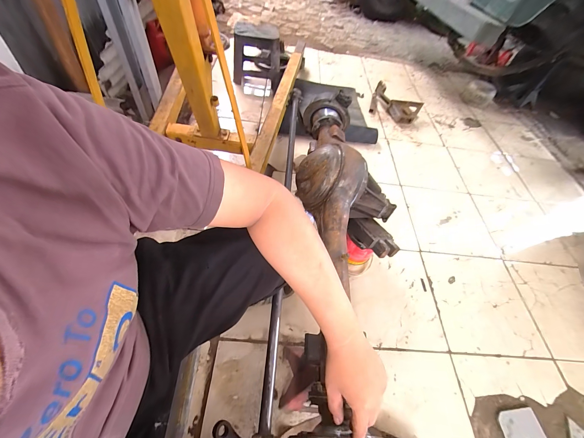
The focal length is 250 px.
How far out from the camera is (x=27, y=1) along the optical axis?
78.3 centimetres

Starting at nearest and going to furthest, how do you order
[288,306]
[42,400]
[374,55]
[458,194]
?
1. [42,400]
2. [288,306]
3. [458,194]
4. [374,55]

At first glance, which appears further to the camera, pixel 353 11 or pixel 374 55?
pixel 353 11

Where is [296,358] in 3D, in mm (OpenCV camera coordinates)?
(13, 408, 721)

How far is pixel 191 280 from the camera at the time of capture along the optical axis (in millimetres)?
415

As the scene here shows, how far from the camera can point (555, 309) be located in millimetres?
944

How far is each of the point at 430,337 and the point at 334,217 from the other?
0.587 meters

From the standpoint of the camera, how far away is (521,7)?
992 mm

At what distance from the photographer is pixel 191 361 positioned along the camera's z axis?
0.664 metres

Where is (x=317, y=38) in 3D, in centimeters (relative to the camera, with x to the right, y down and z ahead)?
(20.3, -143.9, 197.3)

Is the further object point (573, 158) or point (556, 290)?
point (573, 158)

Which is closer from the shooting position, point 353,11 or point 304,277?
point 304,277

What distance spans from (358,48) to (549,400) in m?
2.415

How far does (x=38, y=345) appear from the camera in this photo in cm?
19.4

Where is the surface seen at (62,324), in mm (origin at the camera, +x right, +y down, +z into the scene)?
(-197, 91, 212)

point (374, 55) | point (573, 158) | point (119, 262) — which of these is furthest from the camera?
point (374, 55)

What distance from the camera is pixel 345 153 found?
744 mm

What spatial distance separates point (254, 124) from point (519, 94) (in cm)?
176.8

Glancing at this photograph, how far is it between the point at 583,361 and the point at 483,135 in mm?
1217

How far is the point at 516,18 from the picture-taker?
3.304 ft

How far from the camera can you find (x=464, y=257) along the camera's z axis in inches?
41.95

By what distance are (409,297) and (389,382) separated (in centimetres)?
30.7

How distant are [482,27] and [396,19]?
4.618ft
